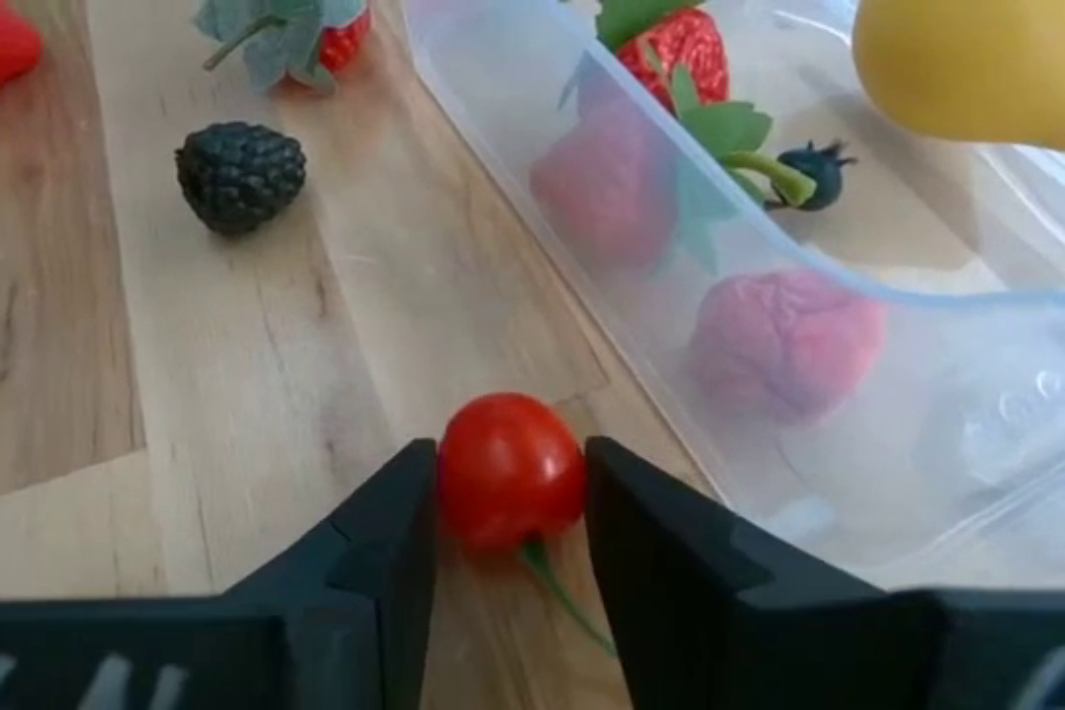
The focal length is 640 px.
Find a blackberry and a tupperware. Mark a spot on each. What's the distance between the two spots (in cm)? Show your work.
Blackberry: at (241, 160), depth ≈ 13.3 cm
Tupperware: at (890, 452), depth ≈ 11.9 cm
Gap across the image ≈ 13.9 cm
Depth gap = 13.3 − 11.9 = 1.4 cm
Distance = √(gap across the image² + depth gap²) = √(13.9² + 1.4²) = 14.0 cm
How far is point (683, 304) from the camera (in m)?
0.133
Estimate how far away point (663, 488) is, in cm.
8.4
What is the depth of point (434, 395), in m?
0.126
